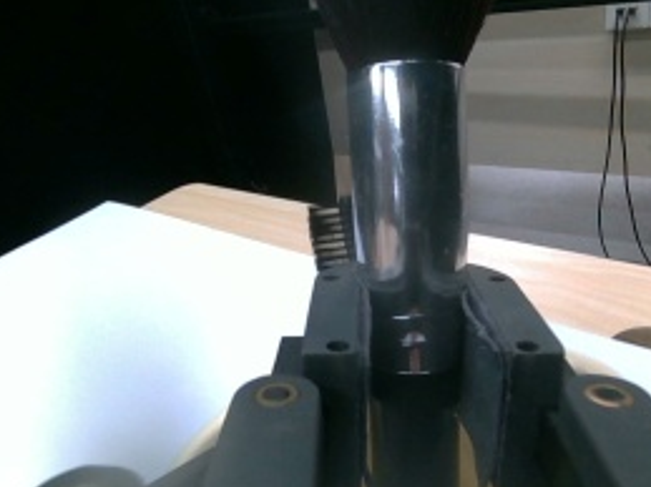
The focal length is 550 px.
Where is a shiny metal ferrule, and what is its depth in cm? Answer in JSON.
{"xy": [403, 94], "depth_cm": 8.1}
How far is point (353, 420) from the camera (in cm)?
7.6
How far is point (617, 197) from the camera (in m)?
1.355
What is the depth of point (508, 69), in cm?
133.5
